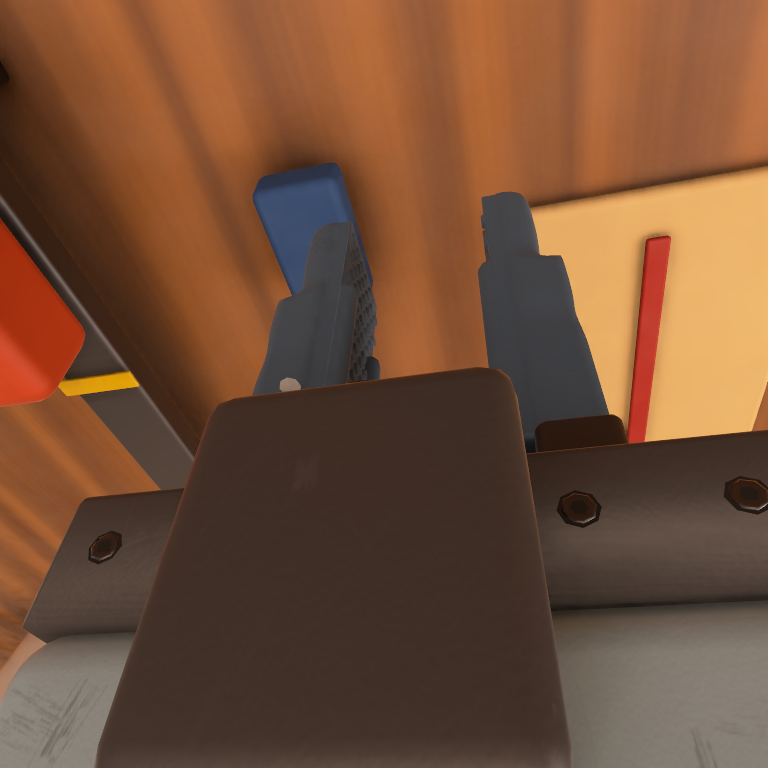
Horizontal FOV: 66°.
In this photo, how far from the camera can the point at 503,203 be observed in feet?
0.444

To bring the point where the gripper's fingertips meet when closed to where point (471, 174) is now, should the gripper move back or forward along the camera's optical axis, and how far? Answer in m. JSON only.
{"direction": "forward", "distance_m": 0.089}

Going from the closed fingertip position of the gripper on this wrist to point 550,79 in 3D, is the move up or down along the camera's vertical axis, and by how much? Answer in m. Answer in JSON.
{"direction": "up", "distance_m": 0.078}

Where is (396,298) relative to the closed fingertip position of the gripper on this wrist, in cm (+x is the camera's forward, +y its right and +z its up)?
(13.6, -0.5, 0.8)

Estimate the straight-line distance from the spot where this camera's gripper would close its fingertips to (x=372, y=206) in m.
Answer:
0.111

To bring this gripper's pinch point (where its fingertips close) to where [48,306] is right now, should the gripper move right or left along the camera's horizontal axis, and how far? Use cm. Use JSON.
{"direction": "left", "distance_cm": 13.0}

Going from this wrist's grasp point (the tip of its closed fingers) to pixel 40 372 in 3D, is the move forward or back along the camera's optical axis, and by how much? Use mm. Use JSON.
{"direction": "forward", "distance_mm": 48}

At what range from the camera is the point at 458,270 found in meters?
0.277

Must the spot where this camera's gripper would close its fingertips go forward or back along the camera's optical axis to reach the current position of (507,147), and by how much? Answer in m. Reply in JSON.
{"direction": "forward", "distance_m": 0.080}

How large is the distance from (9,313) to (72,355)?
0.100 feet

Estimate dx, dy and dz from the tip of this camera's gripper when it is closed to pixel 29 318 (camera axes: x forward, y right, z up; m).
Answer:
(0.046, -0.131, -0.011)

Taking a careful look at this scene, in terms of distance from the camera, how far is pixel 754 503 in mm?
63

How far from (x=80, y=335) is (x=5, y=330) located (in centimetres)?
3.5

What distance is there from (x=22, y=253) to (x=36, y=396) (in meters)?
0.049

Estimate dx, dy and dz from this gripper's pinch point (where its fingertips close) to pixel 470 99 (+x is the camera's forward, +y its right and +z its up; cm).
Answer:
(6.8, 2.2, 7.3)

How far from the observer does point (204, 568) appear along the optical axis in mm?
47

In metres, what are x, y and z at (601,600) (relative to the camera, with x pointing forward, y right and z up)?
(0.060, 0.022, -0.022)

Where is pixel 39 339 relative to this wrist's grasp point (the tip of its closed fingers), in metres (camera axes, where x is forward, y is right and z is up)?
(0.049, -0.129, -0.018)

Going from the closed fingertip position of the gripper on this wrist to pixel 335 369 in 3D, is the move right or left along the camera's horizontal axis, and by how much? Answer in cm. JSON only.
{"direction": "left", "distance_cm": 2.0}

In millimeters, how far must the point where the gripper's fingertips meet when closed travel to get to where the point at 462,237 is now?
117
